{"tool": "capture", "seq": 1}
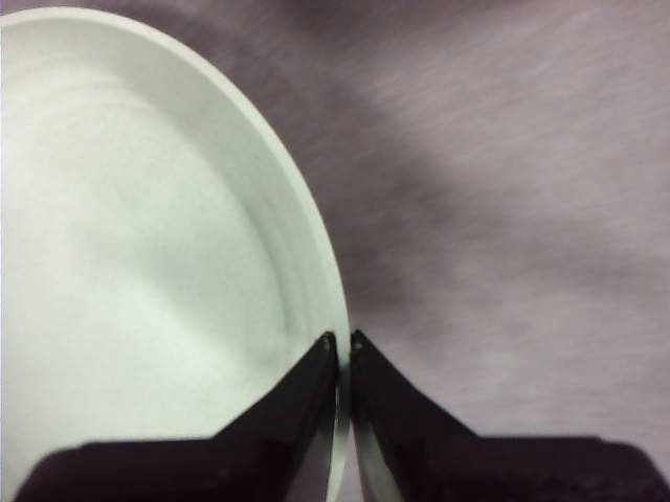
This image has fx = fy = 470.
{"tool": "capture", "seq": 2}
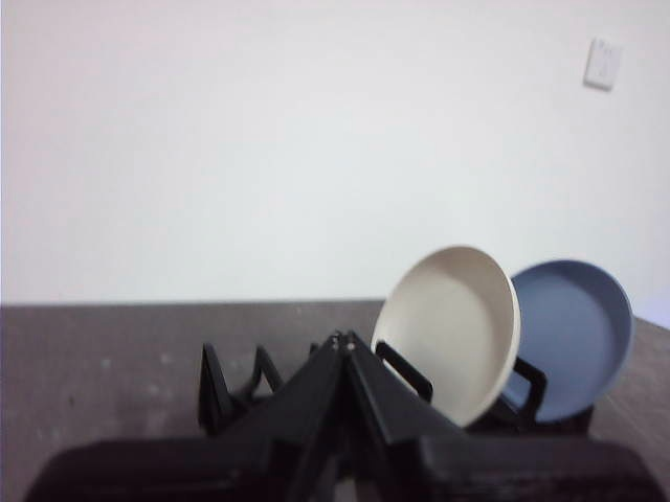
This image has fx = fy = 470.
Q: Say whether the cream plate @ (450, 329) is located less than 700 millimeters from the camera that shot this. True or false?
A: true
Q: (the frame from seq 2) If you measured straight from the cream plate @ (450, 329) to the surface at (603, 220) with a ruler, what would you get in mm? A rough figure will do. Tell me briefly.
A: approx 737 millimeters
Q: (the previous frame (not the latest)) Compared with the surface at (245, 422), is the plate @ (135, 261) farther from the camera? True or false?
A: true
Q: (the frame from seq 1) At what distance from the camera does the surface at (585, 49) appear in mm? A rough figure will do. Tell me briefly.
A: 148 millimeters, roughly.
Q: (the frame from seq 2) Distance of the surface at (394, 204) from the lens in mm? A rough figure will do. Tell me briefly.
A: Close to 862 millimeters.
